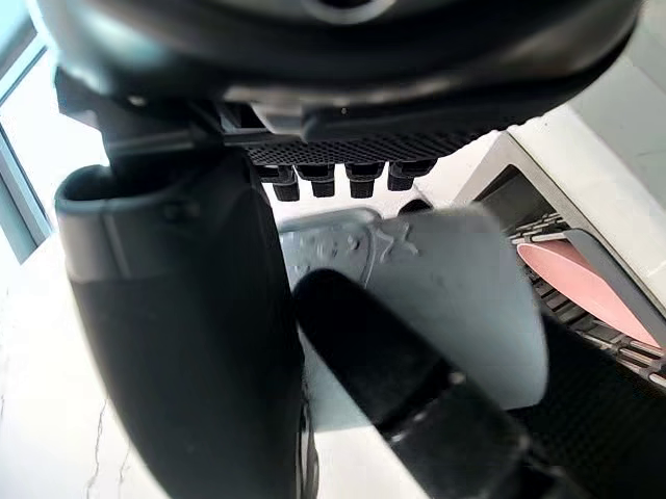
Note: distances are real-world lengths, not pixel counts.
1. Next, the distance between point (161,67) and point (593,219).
Measured point to point, point (161,67) and point (593,219) are 280 mm apart.
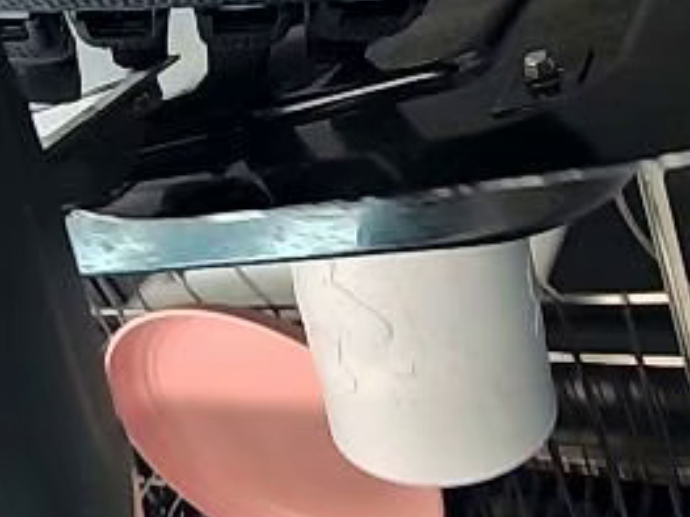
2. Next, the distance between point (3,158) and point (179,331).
Measured point to point, point (3,158) and point (179,331) are 364 mm apart.
